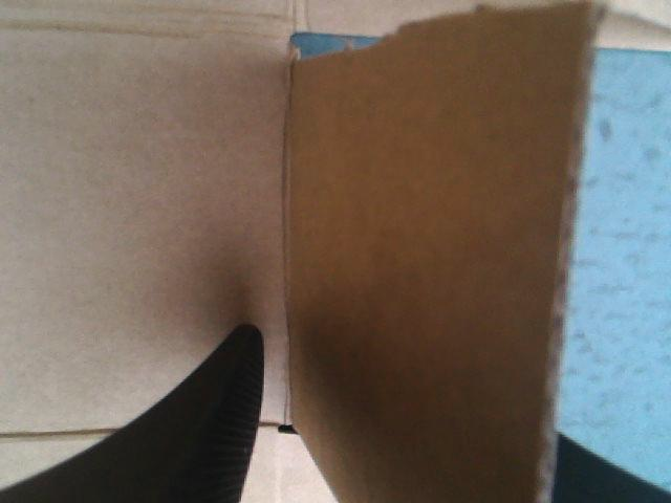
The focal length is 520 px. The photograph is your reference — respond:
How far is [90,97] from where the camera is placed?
11.3cm

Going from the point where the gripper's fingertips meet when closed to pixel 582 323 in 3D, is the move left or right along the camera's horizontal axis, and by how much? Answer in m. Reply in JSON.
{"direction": "right", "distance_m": 0.070}

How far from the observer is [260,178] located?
0.406ft

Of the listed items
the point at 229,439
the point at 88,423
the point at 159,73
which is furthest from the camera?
the point at 88,423

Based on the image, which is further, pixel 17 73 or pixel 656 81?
pixel 656 81

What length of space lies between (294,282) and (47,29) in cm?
7.7

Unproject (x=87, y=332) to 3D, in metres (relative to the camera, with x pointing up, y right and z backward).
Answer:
(-0.026, -0.061, -0.130)

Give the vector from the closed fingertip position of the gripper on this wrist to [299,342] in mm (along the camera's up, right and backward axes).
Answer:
(3, -10, -10)

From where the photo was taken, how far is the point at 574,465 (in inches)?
2.69

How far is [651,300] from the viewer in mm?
151

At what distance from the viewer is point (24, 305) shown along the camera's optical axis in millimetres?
125

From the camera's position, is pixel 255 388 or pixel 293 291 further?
pixel 293 291

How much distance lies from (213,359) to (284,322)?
3.9 centimetres

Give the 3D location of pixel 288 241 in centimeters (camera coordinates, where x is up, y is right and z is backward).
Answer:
(-0.4, -1.1, -13.0)

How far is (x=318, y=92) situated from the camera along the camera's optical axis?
0.108 meters

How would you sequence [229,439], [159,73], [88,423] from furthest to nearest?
[88,423], [159,73], [229,439]

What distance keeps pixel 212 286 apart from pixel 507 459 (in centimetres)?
8.2

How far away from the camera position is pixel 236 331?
11.3 centimetres

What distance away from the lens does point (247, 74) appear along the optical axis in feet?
0.382

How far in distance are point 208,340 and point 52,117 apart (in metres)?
0.064

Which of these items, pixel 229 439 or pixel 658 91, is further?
pixel 658 91

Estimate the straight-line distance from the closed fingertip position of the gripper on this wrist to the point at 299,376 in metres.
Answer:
0.019

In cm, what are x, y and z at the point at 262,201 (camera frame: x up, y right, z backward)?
(0.6, -1.7, -12.6)

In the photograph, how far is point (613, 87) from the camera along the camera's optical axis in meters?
0.130

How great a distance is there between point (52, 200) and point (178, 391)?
5.9 centimetres

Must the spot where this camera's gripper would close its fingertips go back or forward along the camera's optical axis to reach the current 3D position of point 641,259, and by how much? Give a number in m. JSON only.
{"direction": "forward", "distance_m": 0.024}

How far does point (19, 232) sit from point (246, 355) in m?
0.063
